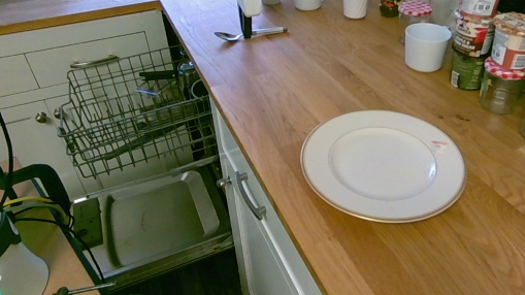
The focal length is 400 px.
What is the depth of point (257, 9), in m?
0.919
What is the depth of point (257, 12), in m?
0.923
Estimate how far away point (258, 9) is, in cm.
92.0
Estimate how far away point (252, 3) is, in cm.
90.7
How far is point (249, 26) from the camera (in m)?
1.014
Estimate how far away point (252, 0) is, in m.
0.904
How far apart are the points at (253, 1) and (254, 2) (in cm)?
0.3
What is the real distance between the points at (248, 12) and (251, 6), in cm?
1.6
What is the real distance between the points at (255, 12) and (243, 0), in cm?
3.9
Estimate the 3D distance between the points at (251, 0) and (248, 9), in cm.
2.3
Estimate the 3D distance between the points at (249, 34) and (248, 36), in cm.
0.7
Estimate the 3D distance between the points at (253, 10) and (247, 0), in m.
0.028
